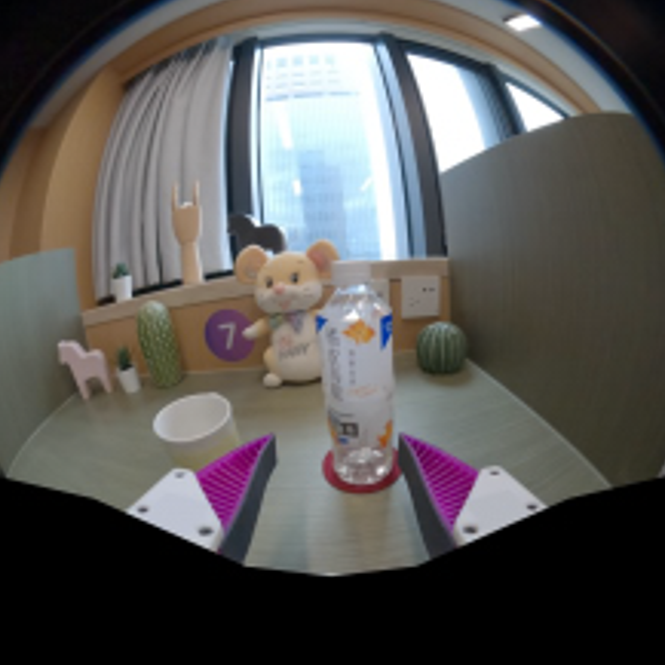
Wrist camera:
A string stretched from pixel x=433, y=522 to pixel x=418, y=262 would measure 535mm.
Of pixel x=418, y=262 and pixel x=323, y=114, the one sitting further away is pixel x=323, y=114.
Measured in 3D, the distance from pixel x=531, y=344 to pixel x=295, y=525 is 377mm.
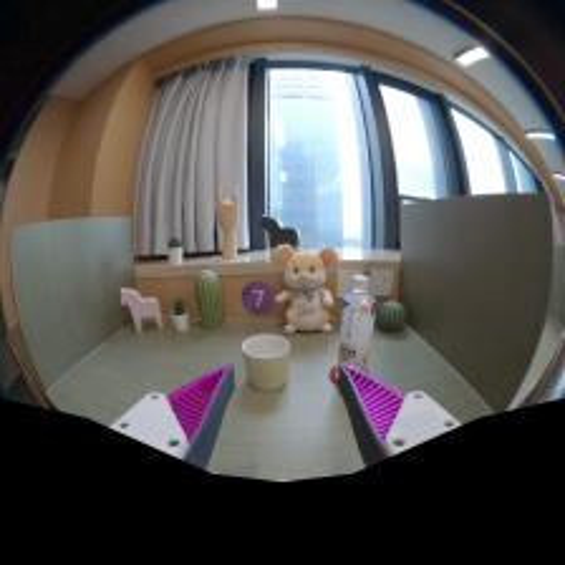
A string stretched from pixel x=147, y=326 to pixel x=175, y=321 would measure 140mm.
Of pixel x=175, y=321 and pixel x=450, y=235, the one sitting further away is pixel x=175, y=321.
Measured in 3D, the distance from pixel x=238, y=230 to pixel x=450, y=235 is 868mm.
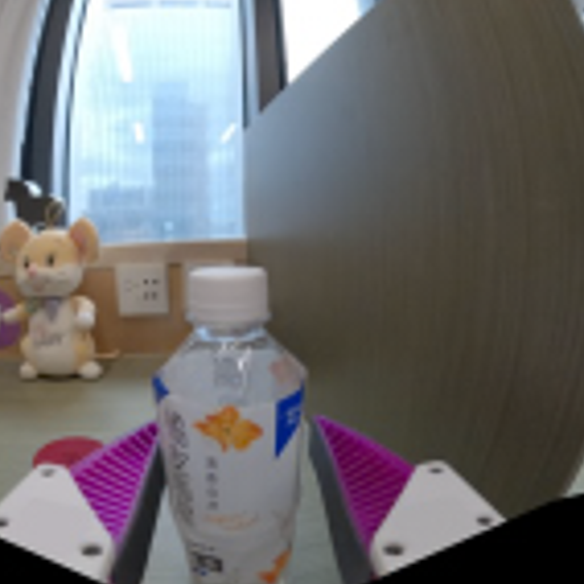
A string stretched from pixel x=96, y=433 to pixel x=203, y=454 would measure 323mm.
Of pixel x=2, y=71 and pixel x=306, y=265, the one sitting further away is pixel x=2, y=71.
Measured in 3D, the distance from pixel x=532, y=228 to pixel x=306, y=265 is 275mm.
